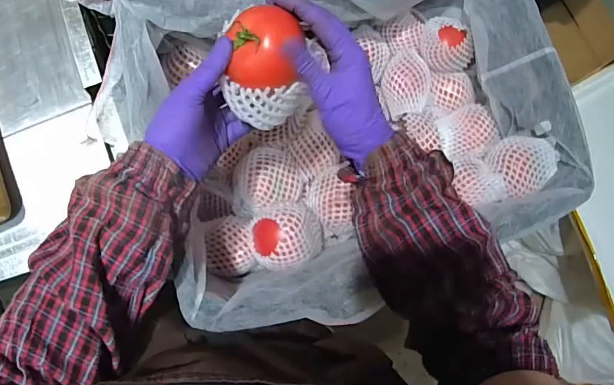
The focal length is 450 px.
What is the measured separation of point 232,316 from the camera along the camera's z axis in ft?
1.216

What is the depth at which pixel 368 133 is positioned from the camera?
1.191 feet

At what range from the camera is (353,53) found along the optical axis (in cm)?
34.4

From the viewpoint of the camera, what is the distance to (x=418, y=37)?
24.48 inches

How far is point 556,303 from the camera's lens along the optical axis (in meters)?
1.447

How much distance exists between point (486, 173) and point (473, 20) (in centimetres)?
20.3

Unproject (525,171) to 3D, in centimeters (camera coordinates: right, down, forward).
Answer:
(27.1, -2.0, 50.4)

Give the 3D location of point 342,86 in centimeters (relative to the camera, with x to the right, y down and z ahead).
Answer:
(2.9, -7.9, 33.7)

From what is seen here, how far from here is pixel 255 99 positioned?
350 mm

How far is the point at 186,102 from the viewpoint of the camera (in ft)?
1.086

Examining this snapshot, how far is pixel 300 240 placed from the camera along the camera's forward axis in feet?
1.714

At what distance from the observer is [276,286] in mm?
394

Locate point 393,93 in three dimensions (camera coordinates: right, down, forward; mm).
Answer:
(126, -135, 622)
